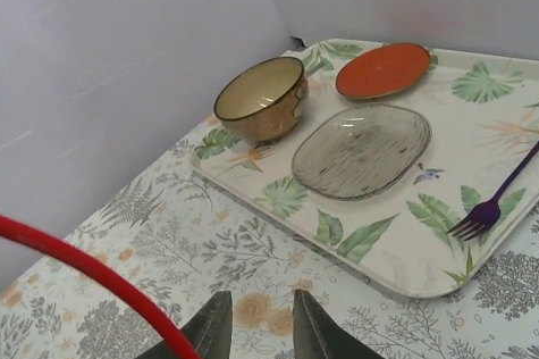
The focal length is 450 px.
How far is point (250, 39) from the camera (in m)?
0.770
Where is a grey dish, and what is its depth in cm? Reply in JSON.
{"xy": [368, 145], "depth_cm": 51.1}
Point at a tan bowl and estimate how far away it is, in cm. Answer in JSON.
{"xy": [257, 114], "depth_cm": 53.2}
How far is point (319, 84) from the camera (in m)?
0.649
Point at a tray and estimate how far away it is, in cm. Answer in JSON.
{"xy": [488, 106], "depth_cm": 47.7}
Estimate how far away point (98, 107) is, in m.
0.677
